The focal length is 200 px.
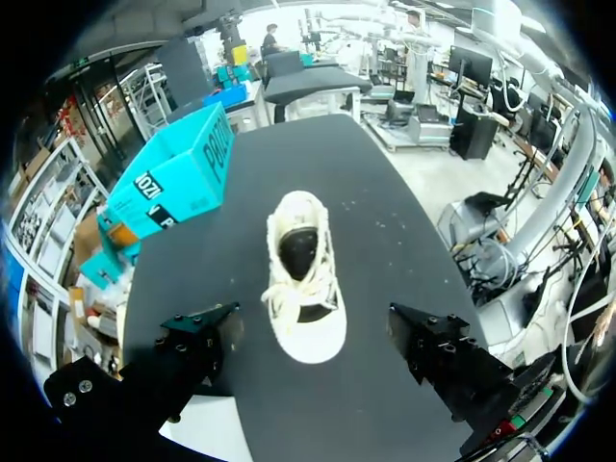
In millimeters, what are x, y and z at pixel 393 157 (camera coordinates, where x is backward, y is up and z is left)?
(-1660, 723, -724)

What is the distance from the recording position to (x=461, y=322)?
6.2cm

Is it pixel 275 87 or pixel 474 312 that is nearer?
pixel 474 312

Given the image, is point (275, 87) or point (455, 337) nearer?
point (455, 337)

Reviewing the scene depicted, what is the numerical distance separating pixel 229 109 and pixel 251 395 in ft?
4.854

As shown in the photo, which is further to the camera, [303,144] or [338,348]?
[303,144]

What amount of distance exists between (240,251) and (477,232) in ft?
3.585

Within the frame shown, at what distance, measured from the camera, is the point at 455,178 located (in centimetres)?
146.9

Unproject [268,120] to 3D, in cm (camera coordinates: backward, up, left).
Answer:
(-131.9, 86.6, 34.1)

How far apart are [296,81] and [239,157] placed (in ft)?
3.903

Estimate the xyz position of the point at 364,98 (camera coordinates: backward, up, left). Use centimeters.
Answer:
(-255.7, 213.7, -78.2)

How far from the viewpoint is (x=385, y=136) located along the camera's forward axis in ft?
5.838

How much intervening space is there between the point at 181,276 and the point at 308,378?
29.3cm

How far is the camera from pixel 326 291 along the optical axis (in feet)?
0.731

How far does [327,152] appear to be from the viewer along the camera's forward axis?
0.505 meters

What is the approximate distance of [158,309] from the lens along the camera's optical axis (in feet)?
0.956

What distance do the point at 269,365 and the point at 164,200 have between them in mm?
390

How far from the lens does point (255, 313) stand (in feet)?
0.927

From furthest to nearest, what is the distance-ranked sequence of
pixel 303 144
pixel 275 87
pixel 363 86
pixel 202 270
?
pixel 275 87 → pixel 363 86 → pixel 303 144 → pixel 202 270

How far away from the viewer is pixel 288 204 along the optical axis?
346 millimetres

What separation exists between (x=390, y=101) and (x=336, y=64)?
1188 millimetres

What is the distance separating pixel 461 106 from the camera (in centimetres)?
131.7

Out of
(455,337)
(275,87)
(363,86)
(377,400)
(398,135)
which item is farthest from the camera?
(398,135)
